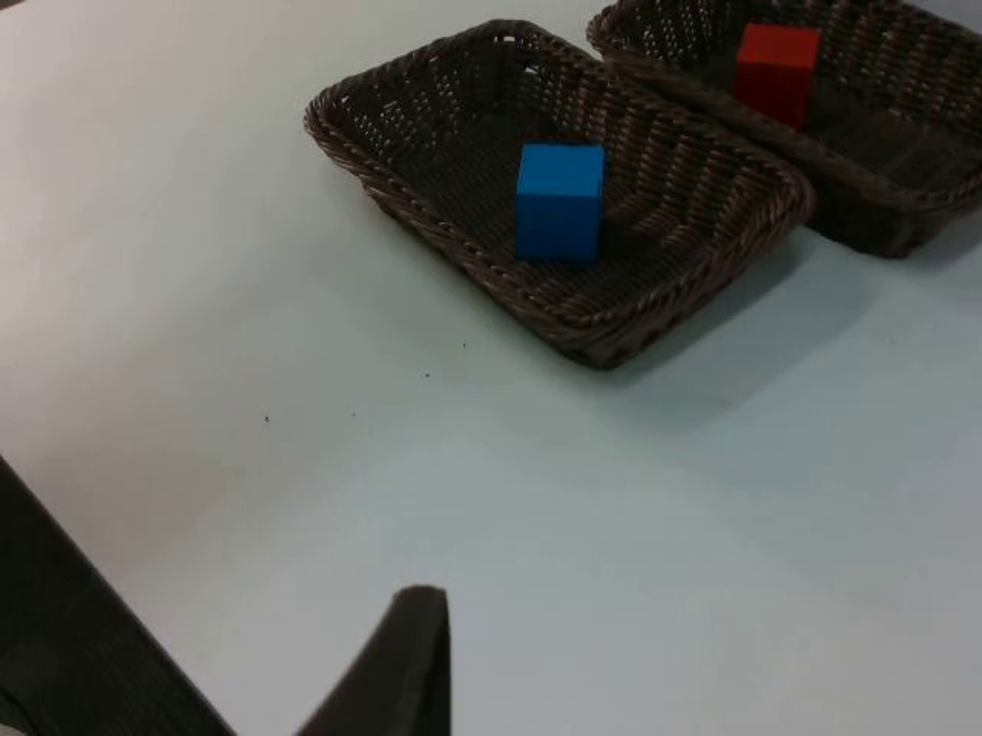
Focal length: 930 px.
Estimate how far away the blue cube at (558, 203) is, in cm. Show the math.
Physical size: about 6.7 cm
Endpoints: (556, 258), (562, 146)
Size in pixels = sqrt((562 - 556)^2 + (258 - 146)^2) = 112 px
Distance from the camera = focal length * physical size / size in pixels = 930 * 6.7 / 112 = 55.6 cm
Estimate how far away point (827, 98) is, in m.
0.68
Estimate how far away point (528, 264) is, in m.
0.58
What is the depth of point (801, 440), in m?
0.49
